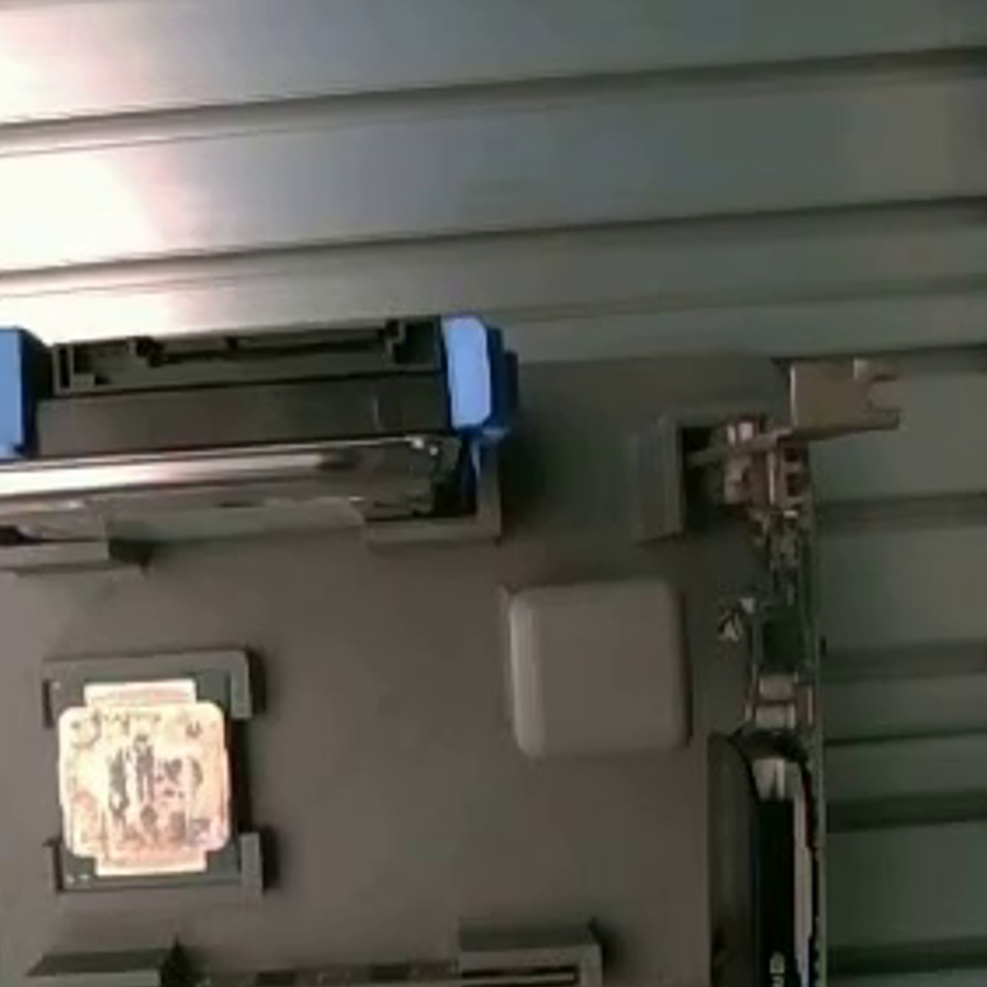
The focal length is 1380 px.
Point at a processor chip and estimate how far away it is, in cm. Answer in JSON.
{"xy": [138, 747], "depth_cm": 35.0}
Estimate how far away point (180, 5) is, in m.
0.37
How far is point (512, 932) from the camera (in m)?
0.36
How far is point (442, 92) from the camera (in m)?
0.37
